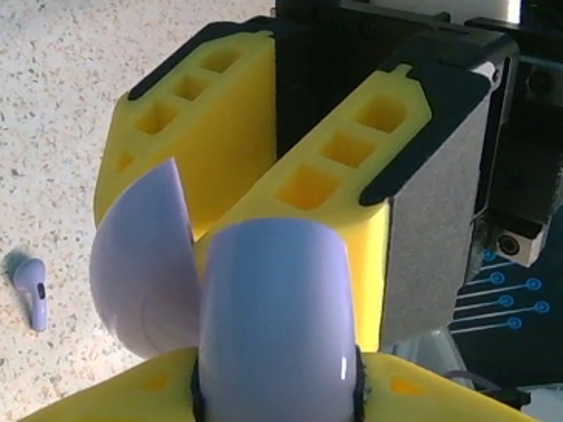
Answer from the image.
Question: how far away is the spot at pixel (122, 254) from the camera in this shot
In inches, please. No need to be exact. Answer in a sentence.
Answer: The spot at pixel (122, 254) lies at roughly 4 inches from the camera.

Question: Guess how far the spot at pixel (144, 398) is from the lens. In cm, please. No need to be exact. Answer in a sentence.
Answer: The camera sees the spot at pixel (144, 398) at a depth of 8 centimeters.

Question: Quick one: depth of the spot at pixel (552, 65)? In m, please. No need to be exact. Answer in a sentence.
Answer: Measured from the camera, the spot at pixel (552, 65) is 0.13 meters away.

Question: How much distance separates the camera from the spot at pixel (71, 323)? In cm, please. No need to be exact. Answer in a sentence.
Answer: The camera is separated from the spot at pixel (71, 323) by 30 centimeters.

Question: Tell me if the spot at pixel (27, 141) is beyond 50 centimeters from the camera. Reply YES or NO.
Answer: NO

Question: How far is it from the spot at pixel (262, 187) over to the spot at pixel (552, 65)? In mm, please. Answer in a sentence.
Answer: The direct distance between the spot at pixel (262, 187) and the spot at pixel (552, 65) works out to 74 millimeters.

